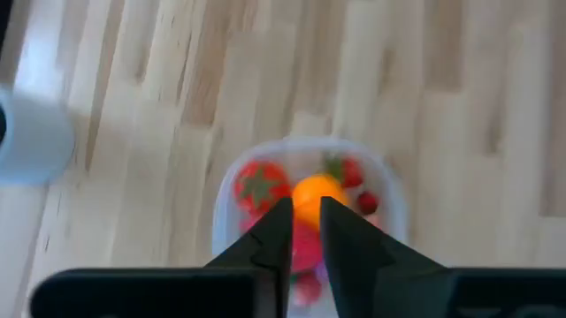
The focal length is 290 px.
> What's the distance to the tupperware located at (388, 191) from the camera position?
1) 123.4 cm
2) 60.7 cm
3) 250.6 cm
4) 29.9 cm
4
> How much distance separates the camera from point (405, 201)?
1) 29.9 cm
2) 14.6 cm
1
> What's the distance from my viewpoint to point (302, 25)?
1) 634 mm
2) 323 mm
2
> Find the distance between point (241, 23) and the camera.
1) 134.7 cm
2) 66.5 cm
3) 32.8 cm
3
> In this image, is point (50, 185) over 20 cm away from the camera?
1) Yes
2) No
1
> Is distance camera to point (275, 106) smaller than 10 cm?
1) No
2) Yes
1
